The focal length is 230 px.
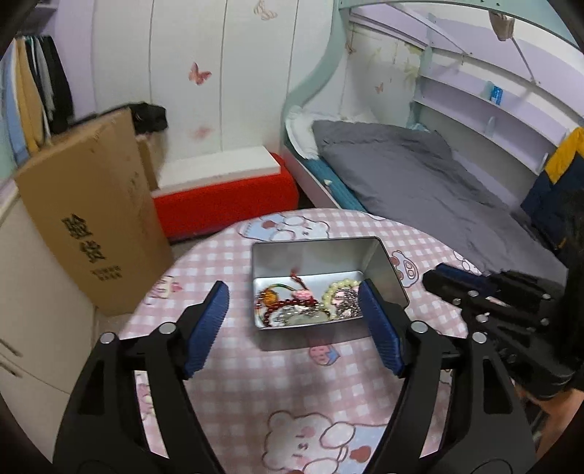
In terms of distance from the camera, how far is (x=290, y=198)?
125.5 centimetres

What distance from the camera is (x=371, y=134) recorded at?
1.181 metres

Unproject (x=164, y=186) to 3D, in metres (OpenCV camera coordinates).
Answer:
(-0.624, -0.185, 0.956)

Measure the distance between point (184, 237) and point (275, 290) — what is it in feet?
3.459

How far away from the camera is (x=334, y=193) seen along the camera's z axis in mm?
958

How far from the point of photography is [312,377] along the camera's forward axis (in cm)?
18.3

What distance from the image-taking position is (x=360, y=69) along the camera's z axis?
3.954 feet

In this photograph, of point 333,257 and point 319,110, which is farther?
point 319,110

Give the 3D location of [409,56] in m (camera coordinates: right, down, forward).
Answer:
(0.894, -1.299, 1.202)

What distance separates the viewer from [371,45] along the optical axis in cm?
109.0

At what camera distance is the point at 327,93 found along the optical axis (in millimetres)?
1263

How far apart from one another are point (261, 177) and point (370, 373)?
105.5 cm

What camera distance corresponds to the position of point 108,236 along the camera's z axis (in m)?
0.571

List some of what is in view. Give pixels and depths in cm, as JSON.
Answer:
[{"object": "metal tin", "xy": [379, 260], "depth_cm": 23.9}]

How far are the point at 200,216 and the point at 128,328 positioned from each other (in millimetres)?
958

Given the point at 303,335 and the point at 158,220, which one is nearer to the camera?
the point at 303,335

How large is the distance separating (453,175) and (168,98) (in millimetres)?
1630
